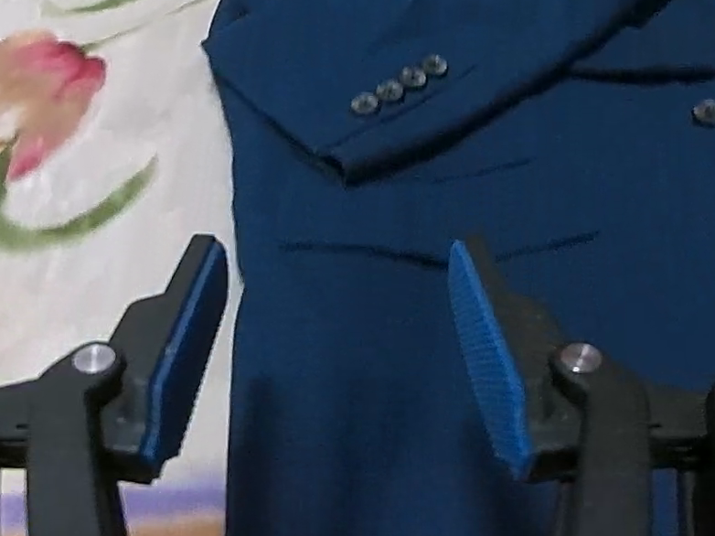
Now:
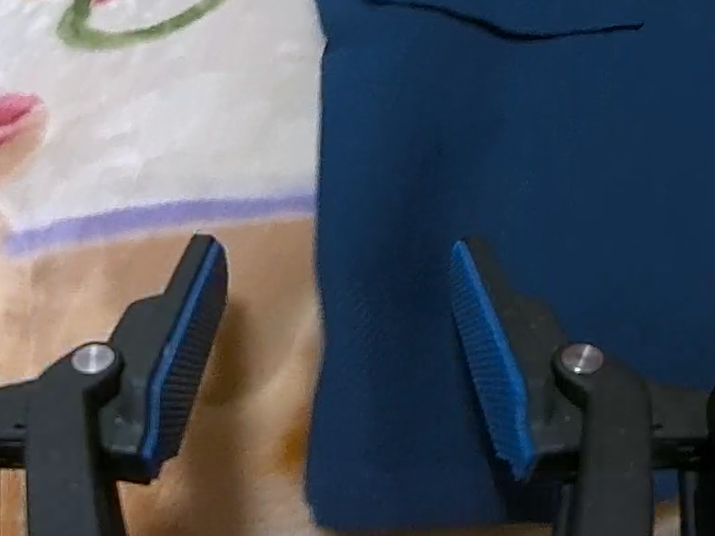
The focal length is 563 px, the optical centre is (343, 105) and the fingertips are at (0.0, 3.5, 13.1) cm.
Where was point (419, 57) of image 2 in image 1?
[340, 315]
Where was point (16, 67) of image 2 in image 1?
out of view
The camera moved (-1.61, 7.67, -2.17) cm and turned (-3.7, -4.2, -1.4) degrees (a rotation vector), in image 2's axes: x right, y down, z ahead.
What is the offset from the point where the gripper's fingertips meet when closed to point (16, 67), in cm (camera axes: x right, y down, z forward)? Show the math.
Same point in image 1: out of view, so can't triangulate
Depth by eye ≈ 24.7 cm
Right of the camera ≈ -16.3 cm
Down from the camera ≈ -1.9 cm
Offset = (right, down, depth) - fingertips = (-16.3, -1.9, 24.7) - (0.0, 3.5, 13.1) = (-16.3, -5.4, 11.6) cm
Between the fingers? no
